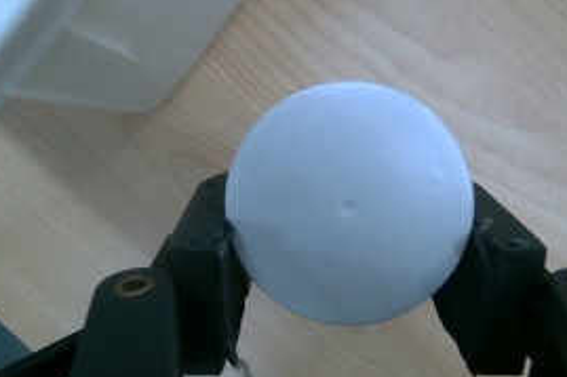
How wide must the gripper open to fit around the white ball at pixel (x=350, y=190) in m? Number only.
0.04
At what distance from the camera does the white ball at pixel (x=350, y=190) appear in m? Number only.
0.08
